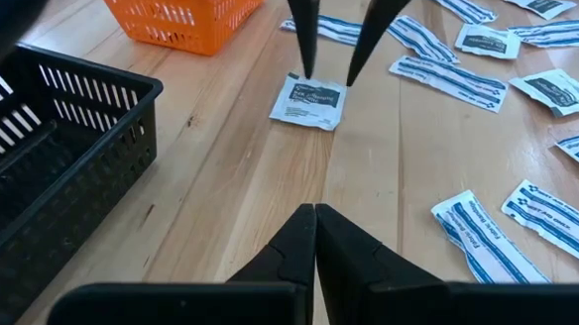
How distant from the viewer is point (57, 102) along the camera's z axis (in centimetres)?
21.0

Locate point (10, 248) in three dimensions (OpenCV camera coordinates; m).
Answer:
(-0.105, 0.032, 0.119)

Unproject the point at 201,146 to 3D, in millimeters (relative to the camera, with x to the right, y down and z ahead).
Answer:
(-60, -11, 217)

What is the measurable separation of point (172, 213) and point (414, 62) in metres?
0.238

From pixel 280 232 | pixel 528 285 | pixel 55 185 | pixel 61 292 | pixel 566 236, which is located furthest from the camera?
pixel 566 236

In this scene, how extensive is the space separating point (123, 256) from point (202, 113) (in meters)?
0.115

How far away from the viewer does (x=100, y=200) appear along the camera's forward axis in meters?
0.163

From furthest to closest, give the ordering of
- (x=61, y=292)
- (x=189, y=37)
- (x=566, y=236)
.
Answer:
1. (x=189, y=37)
2. (x=566, y=236)
3. (x=61, y=292)

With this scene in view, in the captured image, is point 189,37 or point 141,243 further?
point 189,37

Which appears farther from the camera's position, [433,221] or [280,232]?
[433,221]

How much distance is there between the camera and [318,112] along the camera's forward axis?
9.52 inches

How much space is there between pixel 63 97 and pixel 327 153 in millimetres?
176

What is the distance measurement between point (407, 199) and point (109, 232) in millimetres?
171

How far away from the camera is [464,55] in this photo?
29.8 cm

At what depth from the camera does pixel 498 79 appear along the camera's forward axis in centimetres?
27.4

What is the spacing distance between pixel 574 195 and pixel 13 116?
35.4 cm

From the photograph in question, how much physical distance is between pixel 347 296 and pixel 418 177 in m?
0.151

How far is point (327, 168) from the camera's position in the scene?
0.679 feet

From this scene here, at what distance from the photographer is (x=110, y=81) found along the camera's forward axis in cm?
18.2

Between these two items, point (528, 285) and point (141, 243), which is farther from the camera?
point (141, 243)

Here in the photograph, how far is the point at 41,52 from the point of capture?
0.620ft

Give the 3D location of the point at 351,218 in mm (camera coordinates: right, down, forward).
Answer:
(35, 32, 183)

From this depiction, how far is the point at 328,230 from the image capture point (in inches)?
3.33
